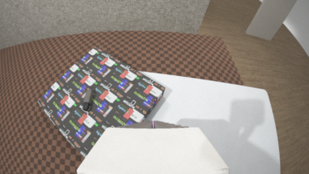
More than 35cm between the camera and the plug located at (87, 99)?
A. No
B. Yes
A
More than 34cm between the camera and the box located at (109, 101)?
A. Yes
B. No
B
More than 13cm between the camera and the spot at pixel (148, 102)?
A. No
B. Yes
B
More than 40cm between the camera and the spot at pixel (74, 155)?
A. No
B. Yes
A
More than 290cm between the camera and the spot at pixel (307, 101)?
A. No
B. Yes
A
More than 48cm between the camera and the spot at pixel (117, 50)?
A. Yes
B. No
B
